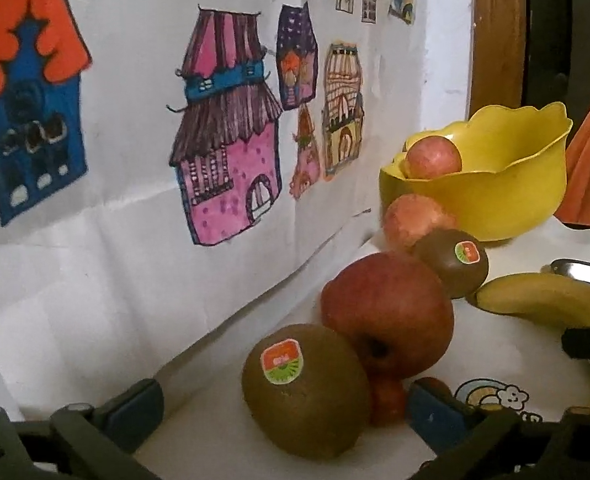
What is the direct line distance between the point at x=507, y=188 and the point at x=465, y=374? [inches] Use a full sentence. Between the point at x=507, y=188 and the point at x=465, y=374, the distance is 7.5 in.
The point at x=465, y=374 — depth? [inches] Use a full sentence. Seen from the camera, the point at x=465, y=374 lies at a depth of 8.9 in.
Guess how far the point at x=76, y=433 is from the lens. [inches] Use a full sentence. Relative to the camera, the point at x=76, y=433 sits at a depth of 2.9 in.
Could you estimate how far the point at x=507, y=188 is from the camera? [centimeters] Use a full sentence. The z-distance from the camera to the point at x=507, y=188 is 33.3 cm.
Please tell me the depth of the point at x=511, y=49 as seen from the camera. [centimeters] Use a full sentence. Relative to the camera, the point at x=511, y=49 sits at a depth of 48.3 cm.
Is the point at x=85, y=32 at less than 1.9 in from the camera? no
